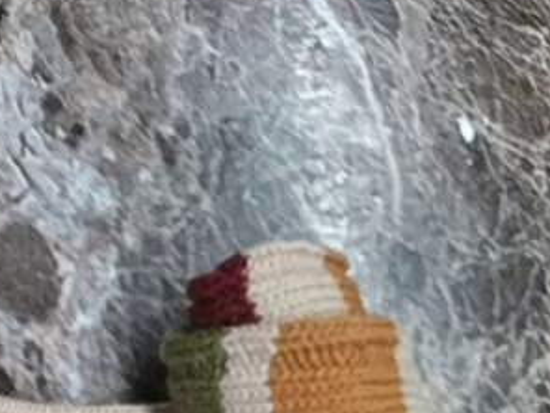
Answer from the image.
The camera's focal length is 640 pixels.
The range from the camera to point (257, 53) is 0.118 metres.
The range from the camera to point (439, 391) is 0.108 metres.
The range from the camera to point (443, 391) is 0.108 metres.
The range from the camera to point (88, 101) is 0.109 metres.
The range from the camera to point (504, 131) is 0.126 metres.
The range from the camera to point (238, 157) is 0.112 metres.
